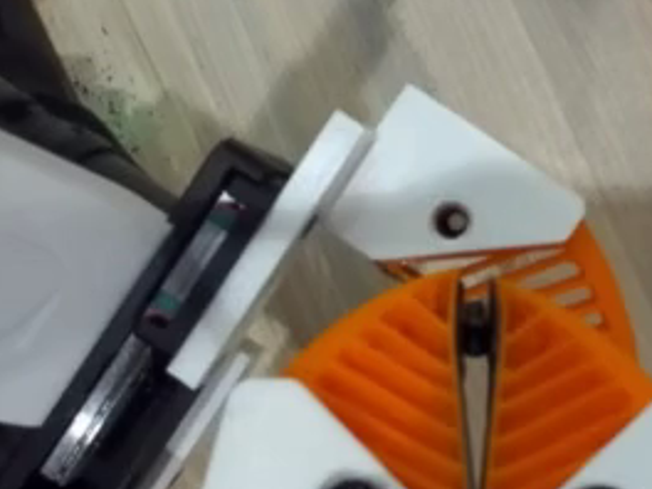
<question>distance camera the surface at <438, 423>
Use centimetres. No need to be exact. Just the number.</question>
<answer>14</answer>
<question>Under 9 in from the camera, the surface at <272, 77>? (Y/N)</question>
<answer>N</answer>
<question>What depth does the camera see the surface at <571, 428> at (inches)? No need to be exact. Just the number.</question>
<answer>5</answer>
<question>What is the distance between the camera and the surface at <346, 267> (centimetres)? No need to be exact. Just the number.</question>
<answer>41</answer>
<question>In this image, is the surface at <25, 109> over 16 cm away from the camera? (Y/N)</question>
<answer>Y</answer>
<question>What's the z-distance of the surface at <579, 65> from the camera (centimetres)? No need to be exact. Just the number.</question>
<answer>37</answer>
